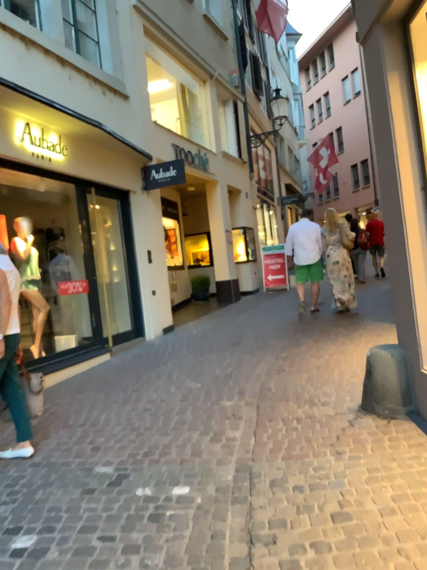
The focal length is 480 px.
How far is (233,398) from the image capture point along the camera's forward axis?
4195 mm

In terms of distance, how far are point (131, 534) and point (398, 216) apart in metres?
2.51

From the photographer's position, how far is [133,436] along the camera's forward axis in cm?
352

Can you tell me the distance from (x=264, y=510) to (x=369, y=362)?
1.49m

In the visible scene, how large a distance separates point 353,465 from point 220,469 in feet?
2.56

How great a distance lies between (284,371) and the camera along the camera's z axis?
483 cm

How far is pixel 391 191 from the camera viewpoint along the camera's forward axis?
3205 millimetres

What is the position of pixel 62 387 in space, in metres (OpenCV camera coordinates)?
(-1.57, 1.13, 4.99)

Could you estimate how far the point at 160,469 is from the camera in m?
2.95

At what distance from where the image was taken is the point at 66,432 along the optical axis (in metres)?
3.73

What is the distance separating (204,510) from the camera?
96.9 inches

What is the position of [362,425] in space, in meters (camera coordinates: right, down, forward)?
(1.02, 0.99, 3.25)

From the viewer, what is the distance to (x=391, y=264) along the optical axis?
11.1 feet

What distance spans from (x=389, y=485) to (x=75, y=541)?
5.20 feet

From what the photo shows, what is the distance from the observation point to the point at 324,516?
7.46 feet

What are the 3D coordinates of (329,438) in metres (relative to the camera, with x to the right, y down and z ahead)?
(0.76, 1.04, 3.12)
